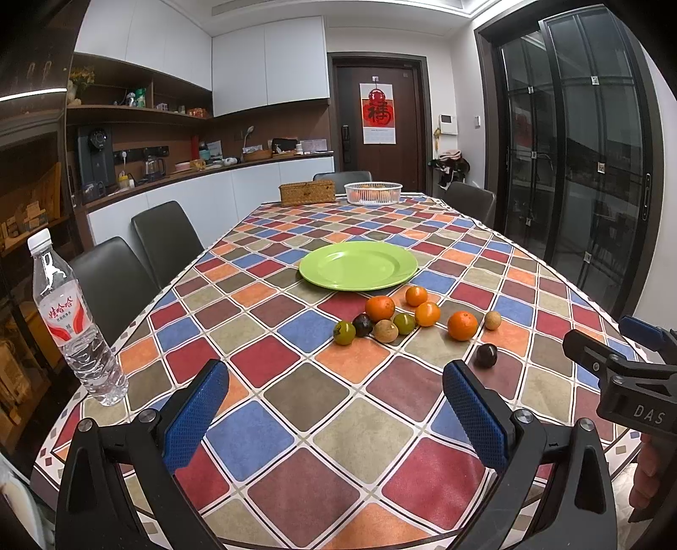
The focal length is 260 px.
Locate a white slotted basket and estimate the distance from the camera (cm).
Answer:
(372, 193), 102.2 cm

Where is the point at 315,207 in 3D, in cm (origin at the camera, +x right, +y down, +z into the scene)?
(-8.9, -34.0, 106.9)

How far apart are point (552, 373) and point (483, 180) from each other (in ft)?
6.912

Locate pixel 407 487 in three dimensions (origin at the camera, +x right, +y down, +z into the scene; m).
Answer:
(0.056, 0.157, 0.154)

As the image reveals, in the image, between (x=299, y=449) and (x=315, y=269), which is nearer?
(x=299, y=449)

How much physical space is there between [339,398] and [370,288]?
192 millimetres

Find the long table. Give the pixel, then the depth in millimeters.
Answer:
(296, 394), 251 millimeters

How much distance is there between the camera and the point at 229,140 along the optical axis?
2.069 m

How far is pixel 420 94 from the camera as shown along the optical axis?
1988mm

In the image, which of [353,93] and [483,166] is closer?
[483,166]

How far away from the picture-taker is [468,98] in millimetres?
1659

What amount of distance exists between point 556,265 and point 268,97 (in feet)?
8.070

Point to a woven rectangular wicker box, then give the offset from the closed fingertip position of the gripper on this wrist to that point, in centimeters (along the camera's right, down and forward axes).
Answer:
[307,193], offset (-13.0, -46.7, 100.2)

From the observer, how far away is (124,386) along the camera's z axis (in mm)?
237

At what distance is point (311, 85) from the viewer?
64.44 inches

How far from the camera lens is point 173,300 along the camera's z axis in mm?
443

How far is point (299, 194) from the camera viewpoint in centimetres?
113.2

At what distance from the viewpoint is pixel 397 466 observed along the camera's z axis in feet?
0.568

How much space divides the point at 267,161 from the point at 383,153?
117.3 cm

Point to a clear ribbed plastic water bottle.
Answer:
[70, 317]

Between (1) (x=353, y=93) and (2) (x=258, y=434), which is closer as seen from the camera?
(2) (x=258, y=434)
